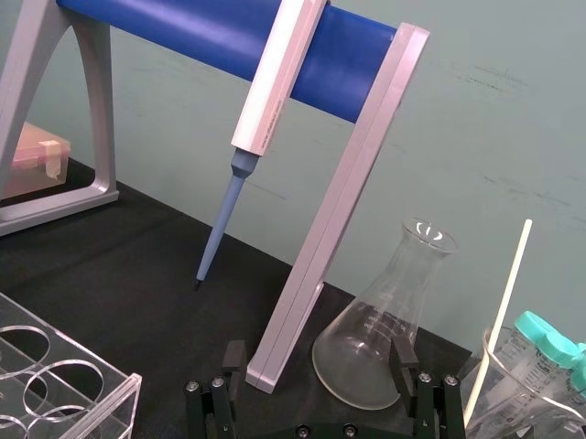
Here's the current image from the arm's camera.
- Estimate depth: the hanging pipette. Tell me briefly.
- Roughly 22.7 cm.
